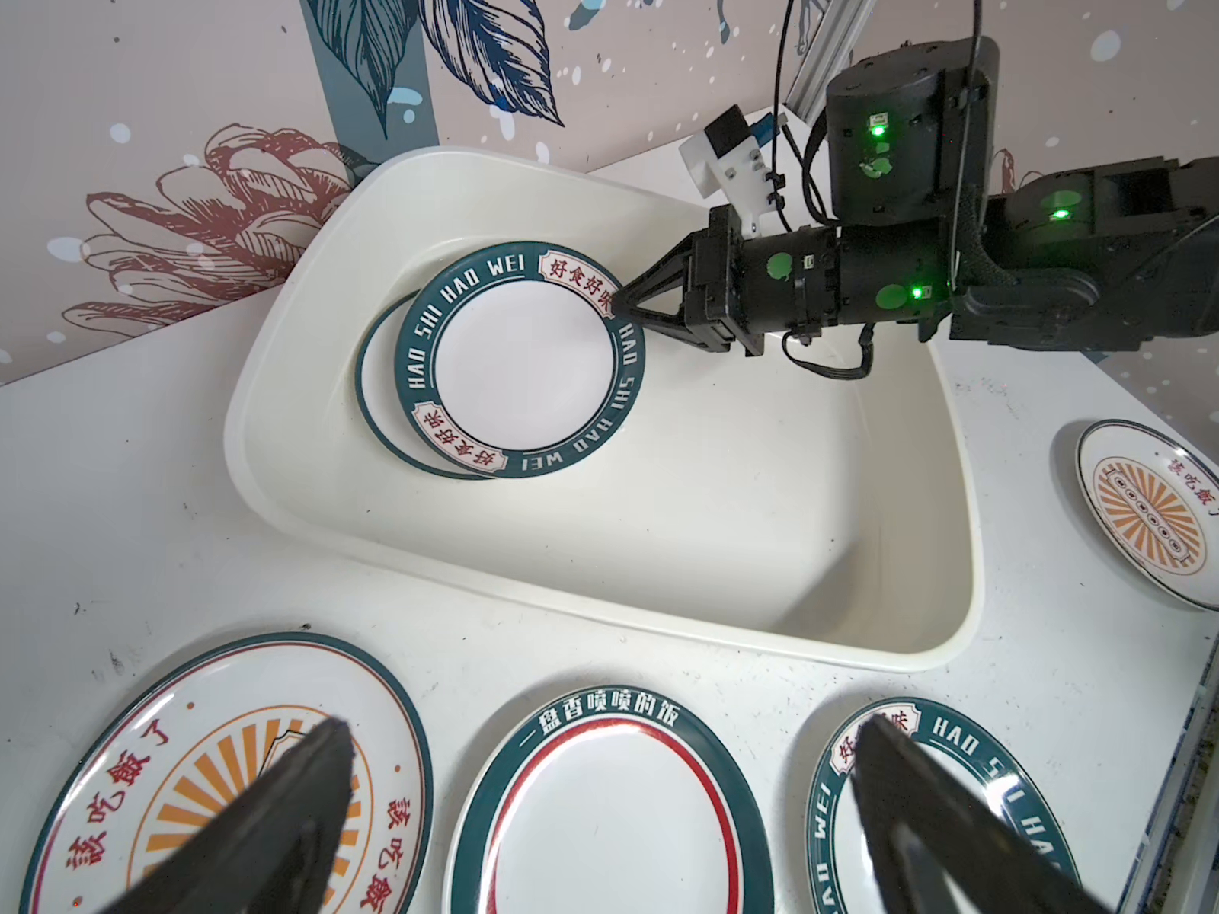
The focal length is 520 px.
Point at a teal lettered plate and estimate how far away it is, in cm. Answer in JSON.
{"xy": [521, 363], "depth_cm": 39.6}
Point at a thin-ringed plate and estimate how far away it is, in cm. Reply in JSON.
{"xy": [612, 820], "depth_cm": 29.9}
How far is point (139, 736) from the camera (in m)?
0.272
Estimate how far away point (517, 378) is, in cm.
39.4
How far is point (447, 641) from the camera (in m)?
0.332
